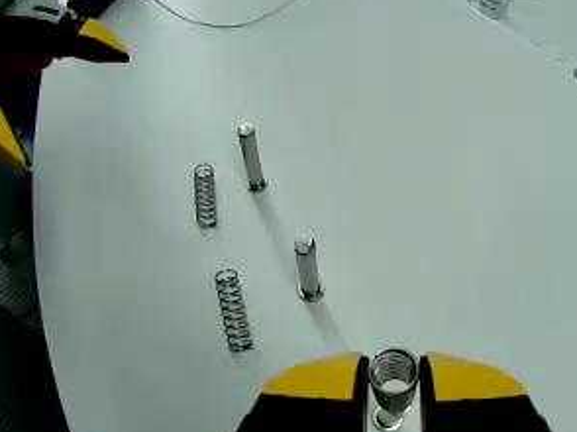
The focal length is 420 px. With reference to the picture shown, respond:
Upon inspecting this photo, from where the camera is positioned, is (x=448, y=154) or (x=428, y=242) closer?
(x=428, y=242)

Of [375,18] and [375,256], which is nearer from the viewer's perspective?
[375,256]

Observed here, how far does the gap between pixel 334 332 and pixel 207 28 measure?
39.7 centimetres

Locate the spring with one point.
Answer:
(389, 385)

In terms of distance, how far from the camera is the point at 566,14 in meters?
0.48

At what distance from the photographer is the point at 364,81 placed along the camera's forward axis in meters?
0.39

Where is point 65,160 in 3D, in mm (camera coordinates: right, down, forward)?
(-217, -44, 355)

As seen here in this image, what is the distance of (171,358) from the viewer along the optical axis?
24.4 cm

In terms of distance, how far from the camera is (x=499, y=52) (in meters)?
0.41

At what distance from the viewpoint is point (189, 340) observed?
0.25 meters

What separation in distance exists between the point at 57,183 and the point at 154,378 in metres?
0.20

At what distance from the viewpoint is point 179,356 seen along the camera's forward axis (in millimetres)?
245

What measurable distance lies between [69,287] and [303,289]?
17.5cm

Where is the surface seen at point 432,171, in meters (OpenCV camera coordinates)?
(0.114, -0.034, 0.312)

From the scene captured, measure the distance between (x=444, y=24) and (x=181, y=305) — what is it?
0.44 metres

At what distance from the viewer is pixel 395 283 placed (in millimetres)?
261

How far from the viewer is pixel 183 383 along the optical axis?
234 mm

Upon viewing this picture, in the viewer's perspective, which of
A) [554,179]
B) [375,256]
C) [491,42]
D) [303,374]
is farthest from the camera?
[491,42]
